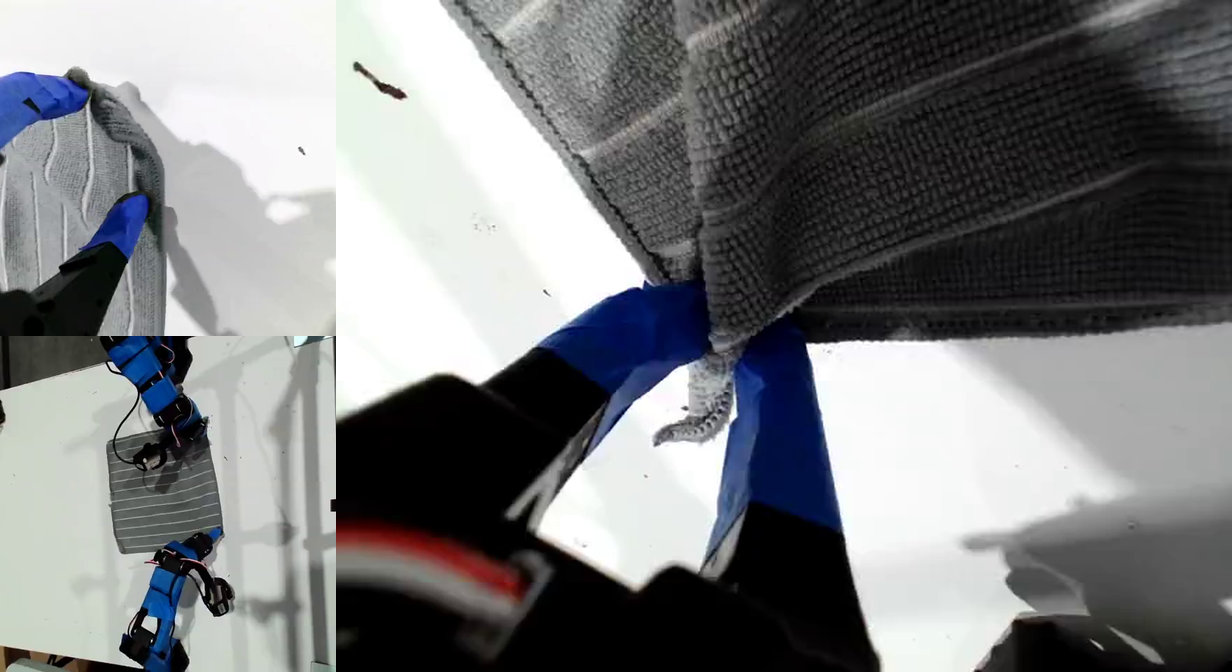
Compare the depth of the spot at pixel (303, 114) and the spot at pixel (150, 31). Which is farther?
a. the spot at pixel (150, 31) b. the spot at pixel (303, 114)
a. the spot at pixel (150, 31)
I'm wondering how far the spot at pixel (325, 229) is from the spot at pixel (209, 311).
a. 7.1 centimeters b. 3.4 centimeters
a. 7.1 centimeters
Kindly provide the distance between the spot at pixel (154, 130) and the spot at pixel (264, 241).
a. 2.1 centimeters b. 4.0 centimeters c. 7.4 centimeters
c. 7.4 centimeters
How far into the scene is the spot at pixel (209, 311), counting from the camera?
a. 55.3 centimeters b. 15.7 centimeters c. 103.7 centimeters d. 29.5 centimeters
b. 15.7 centimeters
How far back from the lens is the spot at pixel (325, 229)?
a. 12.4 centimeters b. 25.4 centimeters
a. 12.4 centimeters
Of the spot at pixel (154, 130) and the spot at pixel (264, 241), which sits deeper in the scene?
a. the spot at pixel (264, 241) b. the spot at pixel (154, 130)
b. the spot at pixel (154, 130)
